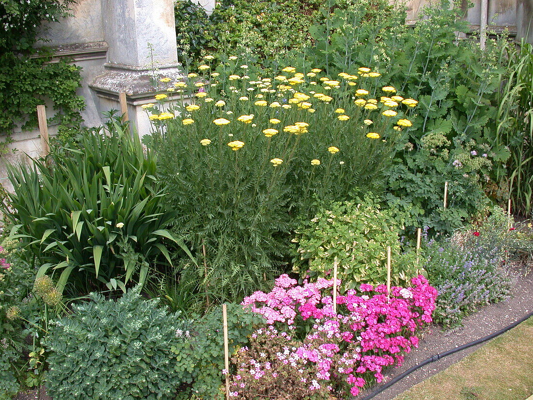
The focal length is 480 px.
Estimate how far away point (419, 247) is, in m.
4.062
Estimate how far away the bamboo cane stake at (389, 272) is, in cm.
350.6
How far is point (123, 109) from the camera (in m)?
5.137
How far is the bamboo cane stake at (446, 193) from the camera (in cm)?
464.1
